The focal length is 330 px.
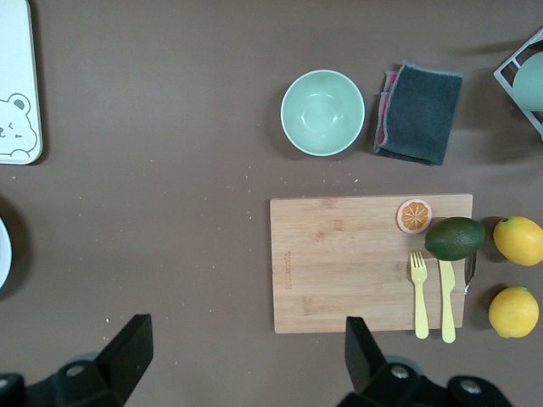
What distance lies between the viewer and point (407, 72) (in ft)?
1.601

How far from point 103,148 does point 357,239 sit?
17.36 inches

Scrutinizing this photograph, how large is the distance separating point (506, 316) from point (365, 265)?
0.782 ft

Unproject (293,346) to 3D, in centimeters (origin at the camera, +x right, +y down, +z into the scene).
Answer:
(3.7, 25.6, 59.2)

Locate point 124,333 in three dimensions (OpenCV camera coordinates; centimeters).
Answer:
(-5.9, 5.1, 12.9)

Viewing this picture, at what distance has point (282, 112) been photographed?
18.66 inches

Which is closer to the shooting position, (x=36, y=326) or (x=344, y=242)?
(x=344, y=242)

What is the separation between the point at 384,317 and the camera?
565 mm

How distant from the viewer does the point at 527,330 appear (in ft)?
1.702

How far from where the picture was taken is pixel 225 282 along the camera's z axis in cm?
57.2

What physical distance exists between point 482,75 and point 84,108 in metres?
0.630

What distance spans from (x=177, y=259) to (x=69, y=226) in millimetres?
192

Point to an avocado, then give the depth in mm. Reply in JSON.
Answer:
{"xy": [455, 237], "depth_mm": 478}

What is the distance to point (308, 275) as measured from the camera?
553 mm

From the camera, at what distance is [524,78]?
44.5cm

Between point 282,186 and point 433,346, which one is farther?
point 433,346

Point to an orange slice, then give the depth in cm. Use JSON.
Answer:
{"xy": [413, 215], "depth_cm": 52.7}

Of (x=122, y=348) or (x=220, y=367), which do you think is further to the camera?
(x=220, y=367)

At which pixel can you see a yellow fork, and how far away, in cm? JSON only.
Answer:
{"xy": [417, 293], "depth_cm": 55.1}

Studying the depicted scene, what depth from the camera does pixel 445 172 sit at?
0.532 metres
